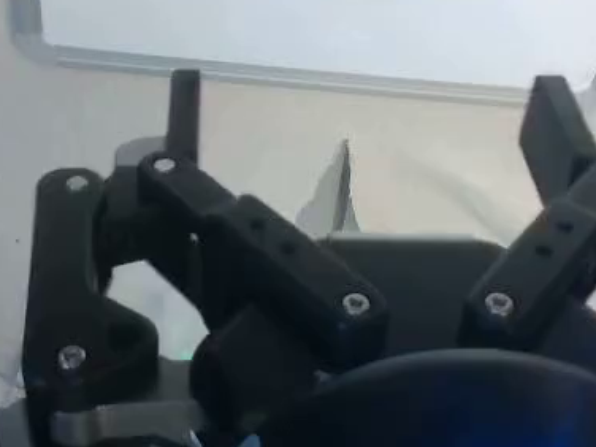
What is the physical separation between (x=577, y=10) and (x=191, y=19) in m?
0.24

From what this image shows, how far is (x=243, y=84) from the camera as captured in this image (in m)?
0.65

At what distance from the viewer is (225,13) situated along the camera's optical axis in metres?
0.61

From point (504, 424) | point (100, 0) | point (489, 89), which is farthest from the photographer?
point (489, 89)

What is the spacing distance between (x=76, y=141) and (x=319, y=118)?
0.588 ft

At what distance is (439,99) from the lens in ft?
2.17

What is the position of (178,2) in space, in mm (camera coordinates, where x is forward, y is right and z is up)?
(601, -75, 139)

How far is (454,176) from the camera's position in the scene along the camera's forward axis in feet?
2.34

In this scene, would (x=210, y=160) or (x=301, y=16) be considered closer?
(x=301, y=16)

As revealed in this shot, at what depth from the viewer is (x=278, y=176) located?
28.22 inches

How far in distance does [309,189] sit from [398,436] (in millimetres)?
618

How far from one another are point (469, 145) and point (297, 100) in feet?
0.42

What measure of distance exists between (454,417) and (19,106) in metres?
0.61

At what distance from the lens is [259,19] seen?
0.61 m

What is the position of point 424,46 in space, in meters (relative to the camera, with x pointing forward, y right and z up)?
(0.629, 0.081, 0.114)

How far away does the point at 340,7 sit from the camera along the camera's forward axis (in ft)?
1.99

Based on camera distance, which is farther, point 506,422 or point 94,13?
point 94,13

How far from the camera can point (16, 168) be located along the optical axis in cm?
71.9

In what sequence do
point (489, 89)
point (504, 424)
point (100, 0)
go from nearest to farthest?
point (504, 424), point (100, 0), point (489, 89)

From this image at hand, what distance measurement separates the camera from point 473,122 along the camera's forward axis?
0.68m

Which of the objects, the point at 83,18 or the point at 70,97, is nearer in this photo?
the point at 83,18

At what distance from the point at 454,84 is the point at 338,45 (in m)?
0.09

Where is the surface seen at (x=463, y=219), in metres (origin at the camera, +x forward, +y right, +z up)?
(0.743, 0.126, 0.003)
